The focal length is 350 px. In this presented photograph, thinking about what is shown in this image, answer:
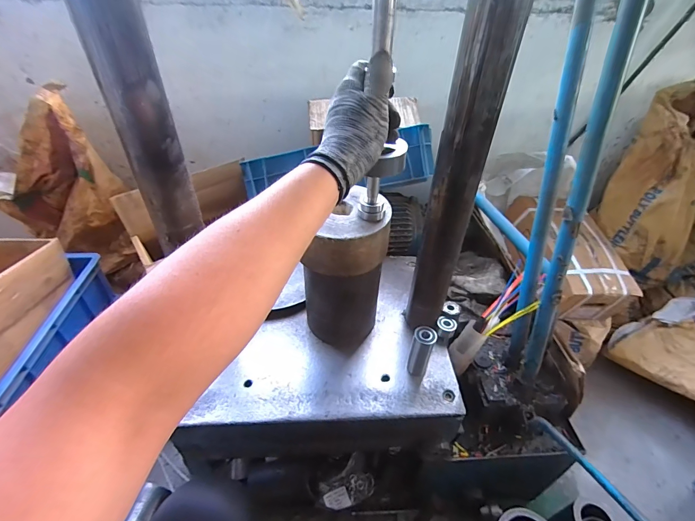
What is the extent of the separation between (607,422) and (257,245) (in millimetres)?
1192

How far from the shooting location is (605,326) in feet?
3.403

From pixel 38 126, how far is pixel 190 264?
3.014 feet

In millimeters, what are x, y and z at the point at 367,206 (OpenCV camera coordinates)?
(29, -75, 494)

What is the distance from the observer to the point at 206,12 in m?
0.848

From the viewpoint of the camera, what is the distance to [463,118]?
419mm

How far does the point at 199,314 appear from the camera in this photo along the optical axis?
24.4 centimetres

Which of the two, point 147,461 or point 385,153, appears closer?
point 147,461

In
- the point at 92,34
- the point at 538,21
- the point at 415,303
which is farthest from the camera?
the point at 538,21

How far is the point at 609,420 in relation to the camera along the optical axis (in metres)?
1.011

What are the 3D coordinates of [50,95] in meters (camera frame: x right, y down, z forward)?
(-0.686, -0.382, 0.818)

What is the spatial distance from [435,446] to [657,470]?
2.467 ft

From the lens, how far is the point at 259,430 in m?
0.581

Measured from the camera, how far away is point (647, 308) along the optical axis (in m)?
1.193

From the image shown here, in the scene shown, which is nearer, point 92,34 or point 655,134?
point 92,34

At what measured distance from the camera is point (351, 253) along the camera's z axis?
0.482 m

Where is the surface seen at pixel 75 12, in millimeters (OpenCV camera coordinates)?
(-261, -238, 339)

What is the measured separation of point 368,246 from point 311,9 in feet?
2.273

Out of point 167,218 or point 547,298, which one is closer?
point 167,218

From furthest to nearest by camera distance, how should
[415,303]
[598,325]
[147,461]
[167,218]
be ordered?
[598,325] → [415,303] → [167,218] → [147,461]

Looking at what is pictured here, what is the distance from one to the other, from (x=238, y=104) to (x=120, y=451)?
0.977 metres

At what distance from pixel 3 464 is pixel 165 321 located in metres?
0.097

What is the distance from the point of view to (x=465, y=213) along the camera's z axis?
50.4 centimetres
